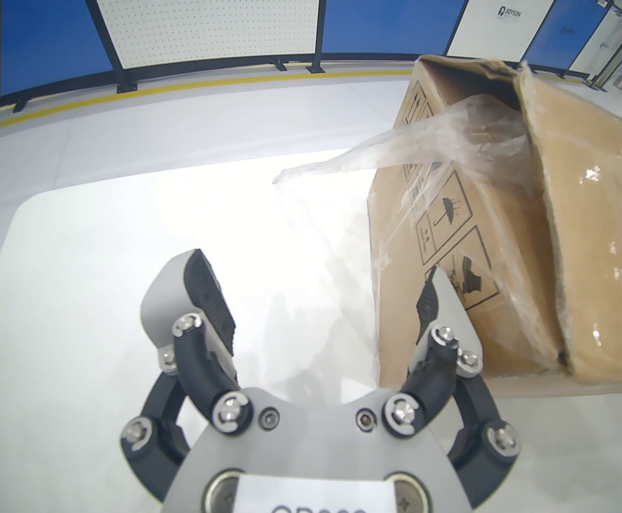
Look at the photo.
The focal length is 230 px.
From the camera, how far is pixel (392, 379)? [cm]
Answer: about 17.0 centimetres
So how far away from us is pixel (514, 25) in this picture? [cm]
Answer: about 214.3 centimetres
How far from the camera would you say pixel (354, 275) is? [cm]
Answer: about 25.6 centimetres
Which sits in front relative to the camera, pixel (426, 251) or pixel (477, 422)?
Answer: pixel (477, 422)
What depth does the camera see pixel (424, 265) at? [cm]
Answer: about 14.0 centimetres
